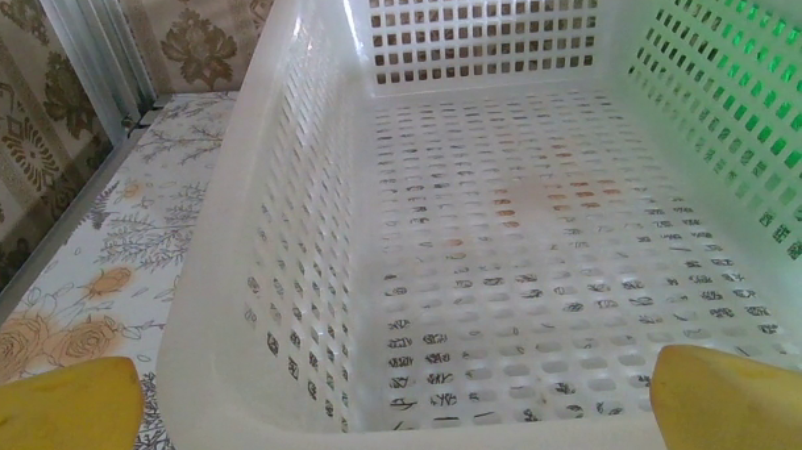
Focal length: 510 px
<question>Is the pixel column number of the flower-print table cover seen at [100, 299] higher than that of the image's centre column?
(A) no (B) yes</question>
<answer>A</answer>
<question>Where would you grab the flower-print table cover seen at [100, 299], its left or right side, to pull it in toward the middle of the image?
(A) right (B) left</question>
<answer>A</answer>
